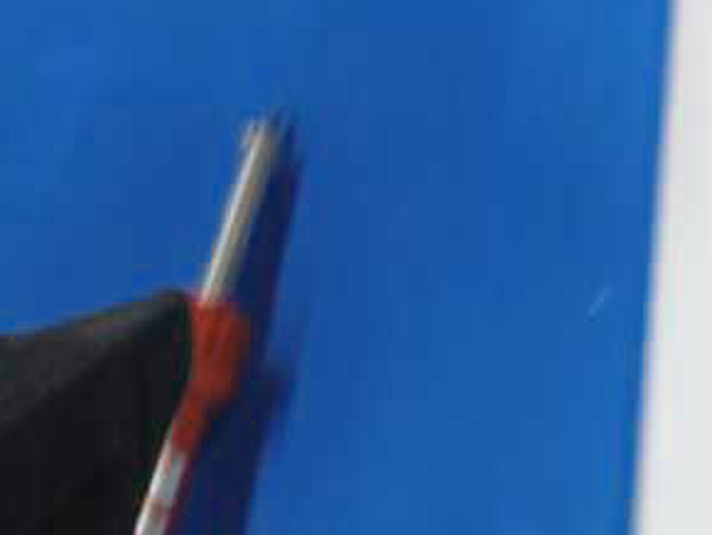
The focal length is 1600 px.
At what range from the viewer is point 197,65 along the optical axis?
375 mm

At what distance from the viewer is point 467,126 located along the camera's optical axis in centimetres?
36.2

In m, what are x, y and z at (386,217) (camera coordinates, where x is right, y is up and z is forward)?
(0.007, 0.011, 0.348)

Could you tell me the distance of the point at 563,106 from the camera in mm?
364

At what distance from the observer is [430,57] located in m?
0.374

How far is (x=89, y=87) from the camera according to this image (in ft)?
1.224

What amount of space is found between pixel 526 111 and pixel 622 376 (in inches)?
2.87

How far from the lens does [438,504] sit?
0.309 meters

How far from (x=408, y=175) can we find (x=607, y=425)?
7.5 centimetres

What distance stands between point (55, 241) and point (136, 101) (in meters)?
0.041

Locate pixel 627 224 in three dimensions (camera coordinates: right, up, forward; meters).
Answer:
(0.059, 0.009, 0.344)

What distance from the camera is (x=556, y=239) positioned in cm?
34.2

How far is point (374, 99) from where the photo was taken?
0.367m

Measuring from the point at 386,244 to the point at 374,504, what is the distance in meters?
0.061

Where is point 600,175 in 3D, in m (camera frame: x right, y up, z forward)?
(0.054, 0.020, 0.352)

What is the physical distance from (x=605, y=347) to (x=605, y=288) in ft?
0.048

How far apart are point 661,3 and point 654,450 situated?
0.408 feet

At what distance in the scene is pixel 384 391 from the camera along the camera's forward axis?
32.3cm
